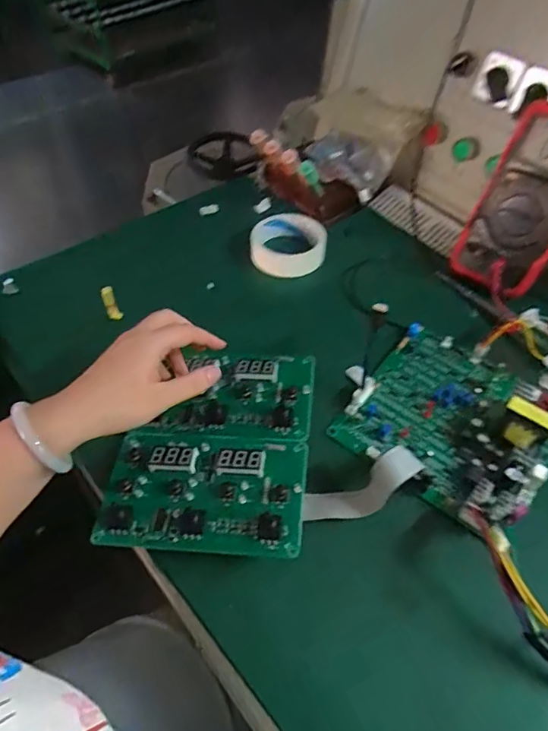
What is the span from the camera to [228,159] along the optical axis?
42.06 inches

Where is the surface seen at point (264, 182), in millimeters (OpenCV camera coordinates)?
(-13, -260, 706)

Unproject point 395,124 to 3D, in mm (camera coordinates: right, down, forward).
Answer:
(154, -306, 632)

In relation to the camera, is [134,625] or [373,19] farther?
[373,19]

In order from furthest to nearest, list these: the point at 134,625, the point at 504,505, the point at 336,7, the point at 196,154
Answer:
1. the point at 196,154
2. the point at 336,7
3. the point at 134,625
4. the point at 504,505

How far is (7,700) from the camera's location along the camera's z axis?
23.8 cm

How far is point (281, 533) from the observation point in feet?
1.251

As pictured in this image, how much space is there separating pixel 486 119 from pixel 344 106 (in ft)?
0.723

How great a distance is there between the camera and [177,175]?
112.1 cm

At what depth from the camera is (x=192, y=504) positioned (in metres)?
0.403

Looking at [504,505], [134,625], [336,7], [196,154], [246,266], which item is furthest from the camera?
[196,154]

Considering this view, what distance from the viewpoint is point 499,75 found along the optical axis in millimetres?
573

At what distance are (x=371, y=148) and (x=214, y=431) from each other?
446 millimetres

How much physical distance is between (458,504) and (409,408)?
0.103 metres

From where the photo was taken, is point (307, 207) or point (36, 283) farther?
point (307, 207)

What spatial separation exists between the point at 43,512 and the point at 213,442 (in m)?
0.586

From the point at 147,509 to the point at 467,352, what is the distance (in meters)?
0.364

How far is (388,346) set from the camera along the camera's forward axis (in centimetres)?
54.0

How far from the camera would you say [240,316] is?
59.4 centimetres

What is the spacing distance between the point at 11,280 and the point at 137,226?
163 millimetres

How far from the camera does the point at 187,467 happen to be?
41.8 centimetres

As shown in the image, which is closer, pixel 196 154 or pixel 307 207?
pixel 307 207

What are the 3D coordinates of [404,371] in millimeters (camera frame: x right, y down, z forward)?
(137, 7, 518)
